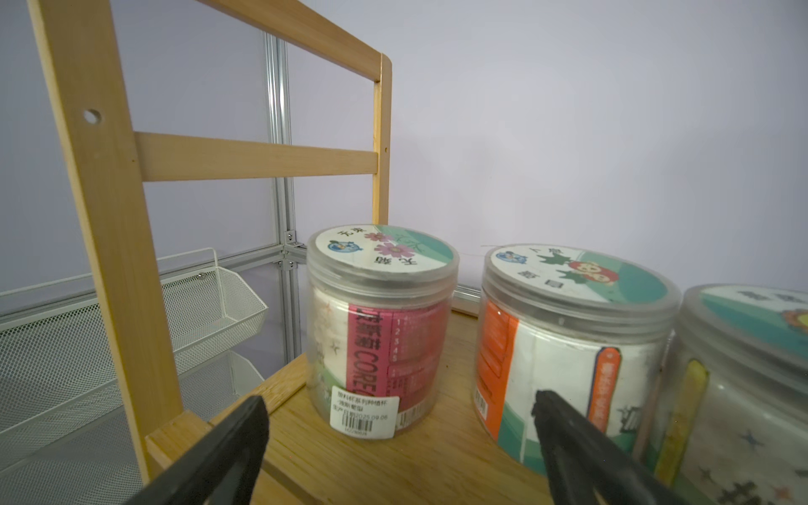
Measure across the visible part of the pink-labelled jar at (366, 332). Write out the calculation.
True span ≈ 7.0 cm
Edge pixels: (307, 332), (446, 332)
Apparent span = 446 - 307 = 139 px
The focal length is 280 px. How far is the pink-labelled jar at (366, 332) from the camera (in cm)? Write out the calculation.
Distance = focal length * true span / apparent span = 280 * 7.0 / 139 = 14.1 cm
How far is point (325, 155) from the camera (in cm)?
21.7
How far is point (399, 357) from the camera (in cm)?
13.4
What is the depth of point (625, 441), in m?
0.124
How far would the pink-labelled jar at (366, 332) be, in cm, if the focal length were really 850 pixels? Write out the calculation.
Distance = focal length * true span / apparent span = 850 * 7.0 / 139 = 42.8 cm
